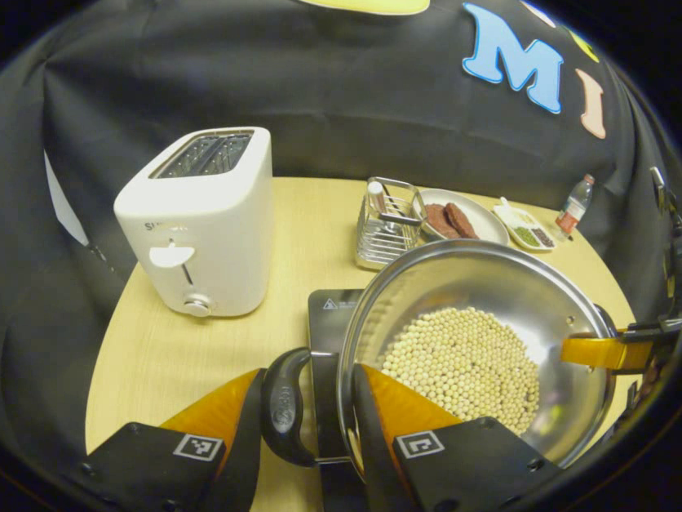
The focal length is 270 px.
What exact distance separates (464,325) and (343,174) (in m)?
0.452

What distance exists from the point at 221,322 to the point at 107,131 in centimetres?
51.9

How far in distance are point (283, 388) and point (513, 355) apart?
0.798ft

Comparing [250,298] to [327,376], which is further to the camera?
[250,298]

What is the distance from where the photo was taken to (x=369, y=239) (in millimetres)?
370

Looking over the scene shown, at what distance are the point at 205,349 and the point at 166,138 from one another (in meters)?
0.464

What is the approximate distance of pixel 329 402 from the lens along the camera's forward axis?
19.0cm

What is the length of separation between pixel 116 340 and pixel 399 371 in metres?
0.341

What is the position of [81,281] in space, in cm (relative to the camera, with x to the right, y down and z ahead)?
(-64.3, 7.4, 40.5)

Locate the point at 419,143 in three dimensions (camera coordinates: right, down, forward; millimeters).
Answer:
(187, -287, 526)

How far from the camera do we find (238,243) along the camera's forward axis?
217 mm

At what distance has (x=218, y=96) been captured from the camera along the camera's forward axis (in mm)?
358

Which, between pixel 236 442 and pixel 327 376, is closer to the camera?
pixel 236 442

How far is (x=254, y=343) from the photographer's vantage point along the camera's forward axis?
0.274 metres

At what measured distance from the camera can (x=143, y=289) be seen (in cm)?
29.4

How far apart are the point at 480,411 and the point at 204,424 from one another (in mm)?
222

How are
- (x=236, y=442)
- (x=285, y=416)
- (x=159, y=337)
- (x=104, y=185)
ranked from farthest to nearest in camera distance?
(x=104, y=185) > (x=159, y=337) > (x=285, y=416) > (x=236, y=442)

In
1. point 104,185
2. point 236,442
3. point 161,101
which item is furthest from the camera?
point 104,185

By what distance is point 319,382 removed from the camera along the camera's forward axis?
0.664ft

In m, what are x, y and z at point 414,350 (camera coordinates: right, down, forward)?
(0.068, 0.096, 0.215)

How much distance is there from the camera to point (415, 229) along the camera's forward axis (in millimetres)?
340

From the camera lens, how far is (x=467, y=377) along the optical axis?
198 mm

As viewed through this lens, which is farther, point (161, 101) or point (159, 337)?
point (161, 101)
